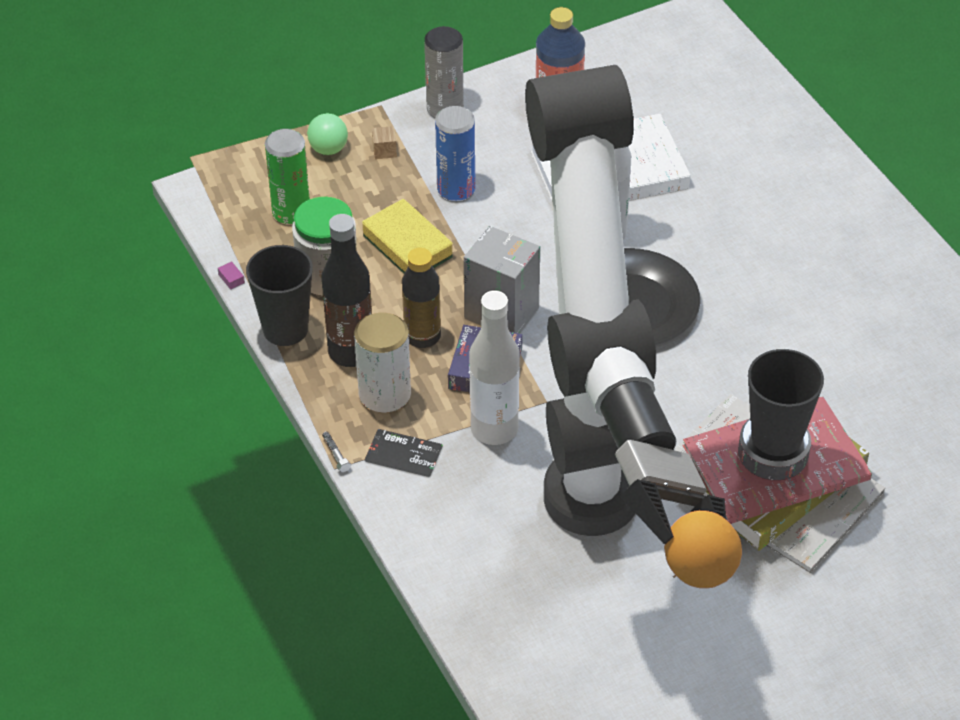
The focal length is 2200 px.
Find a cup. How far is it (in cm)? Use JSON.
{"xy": [782, 399], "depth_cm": 261.8}
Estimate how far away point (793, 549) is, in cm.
260.4
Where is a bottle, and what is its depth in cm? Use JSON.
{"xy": [421, 299], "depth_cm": 276.2}
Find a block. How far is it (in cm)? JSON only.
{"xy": [231, 275], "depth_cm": 290.0}
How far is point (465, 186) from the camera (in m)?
2.99
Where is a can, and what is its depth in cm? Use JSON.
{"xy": [286, 173], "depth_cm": 290.2}
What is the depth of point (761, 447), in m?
2.60
